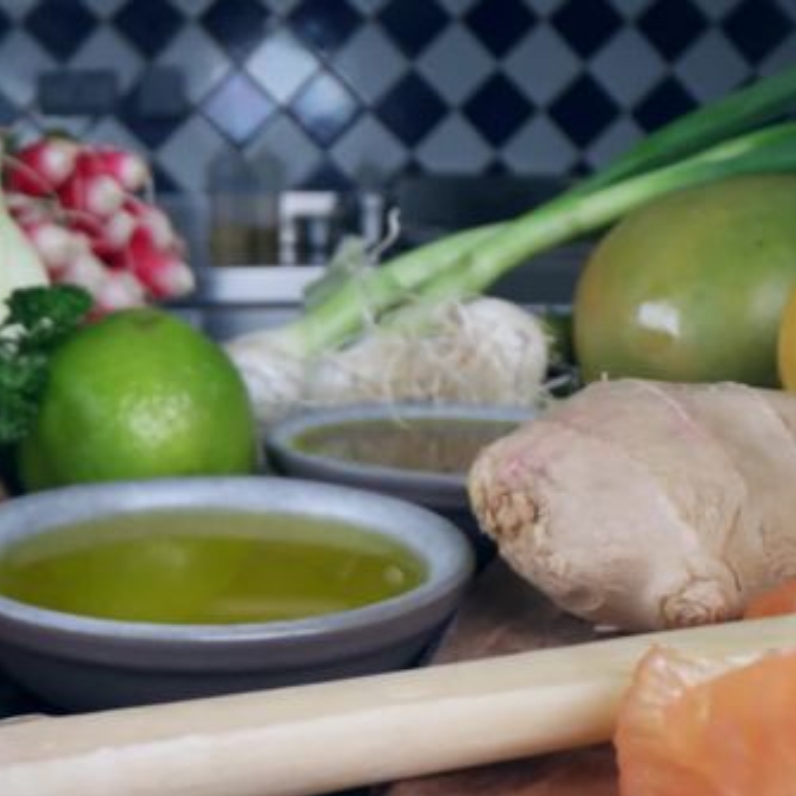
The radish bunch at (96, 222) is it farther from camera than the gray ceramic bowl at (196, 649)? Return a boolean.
true
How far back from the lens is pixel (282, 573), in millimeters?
483 millimeters
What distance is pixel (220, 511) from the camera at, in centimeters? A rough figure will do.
52 centimeters
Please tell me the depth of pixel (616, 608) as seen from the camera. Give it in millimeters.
455 millimeters
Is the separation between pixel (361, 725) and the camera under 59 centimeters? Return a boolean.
true
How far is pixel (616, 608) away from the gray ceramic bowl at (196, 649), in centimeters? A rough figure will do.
10 centimeters
